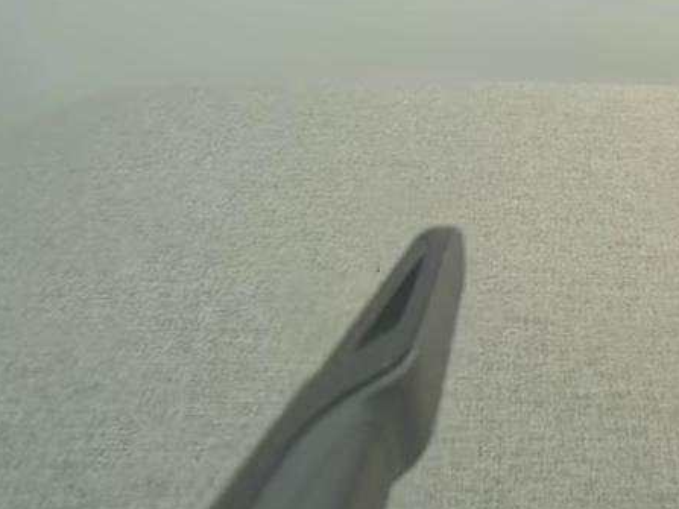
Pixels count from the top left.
Give the depth of the point at (x=69, y=15) relative to the camera. A rough figure will do. Write numbers in words.
Eight hundred forty-seven millimetres
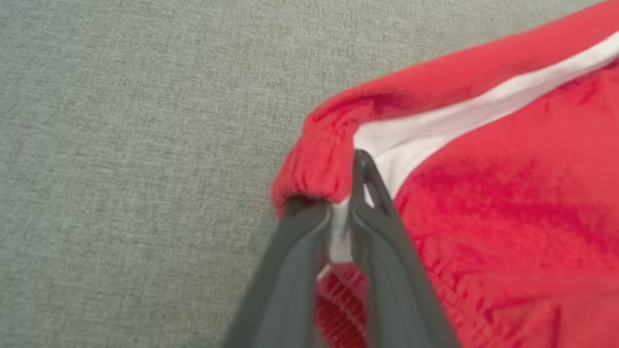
Give the depth of the point at (x=9, y=333) relative to the camera. A rough figure will do. Write numbers in words.
One hundred nine millimetres
